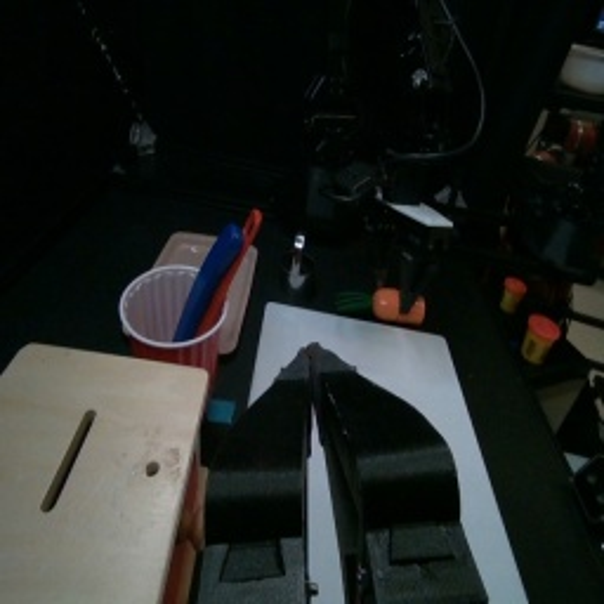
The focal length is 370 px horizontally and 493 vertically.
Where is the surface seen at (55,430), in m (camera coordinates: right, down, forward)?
(-0.162, 0.063, 0.246)

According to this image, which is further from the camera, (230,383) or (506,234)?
(506,234)

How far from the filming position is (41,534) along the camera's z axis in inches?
8.05

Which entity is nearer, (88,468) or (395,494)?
(395,494)

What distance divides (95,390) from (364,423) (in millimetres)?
247

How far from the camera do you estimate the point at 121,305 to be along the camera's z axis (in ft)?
1.08

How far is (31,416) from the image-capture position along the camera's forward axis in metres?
0.25

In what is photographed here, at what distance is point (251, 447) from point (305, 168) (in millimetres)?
630

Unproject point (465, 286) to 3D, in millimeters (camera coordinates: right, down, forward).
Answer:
(306, -25, 657)

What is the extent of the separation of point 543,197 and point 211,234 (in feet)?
2.17

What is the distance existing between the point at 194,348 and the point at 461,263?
0.57 metres

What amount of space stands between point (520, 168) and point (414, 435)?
952 millimetres

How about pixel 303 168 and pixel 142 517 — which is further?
pixel 303 168

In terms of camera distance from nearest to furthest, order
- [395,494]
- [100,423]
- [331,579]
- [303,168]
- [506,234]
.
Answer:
[395,494]
[100,423]
[331,579]
[303,168]
[506,234]

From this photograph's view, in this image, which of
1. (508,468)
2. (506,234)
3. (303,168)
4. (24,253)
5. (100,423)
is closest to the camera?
(100,423)

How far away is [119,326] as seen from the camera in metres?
0.47

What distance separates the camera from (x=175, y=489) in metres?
0.23

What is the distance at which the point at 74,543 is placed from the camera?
0.20m

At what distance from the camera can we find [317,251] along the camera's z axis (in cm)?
65.8

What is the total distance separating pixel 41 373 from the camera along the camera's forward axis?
0.901 feet

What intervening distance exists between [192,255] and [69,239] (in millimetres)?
193

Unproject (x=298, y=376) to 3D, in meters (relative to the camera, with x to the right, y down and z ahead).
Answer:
(0.001, 0.017, 0.115)

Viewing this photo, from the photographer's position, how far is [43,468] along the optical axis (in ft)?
0.75
